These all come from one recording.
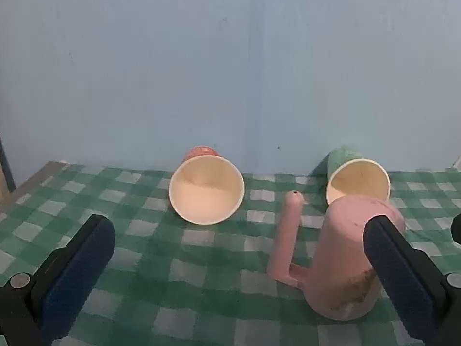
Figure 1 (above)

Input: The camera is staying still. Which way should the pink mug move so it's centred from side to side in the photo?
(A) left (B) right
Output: (A)
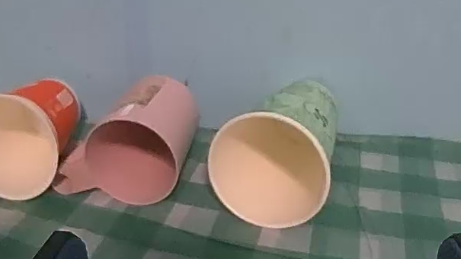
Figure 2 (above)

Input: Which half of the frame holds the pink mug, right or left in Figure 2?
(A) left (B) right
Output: (A)
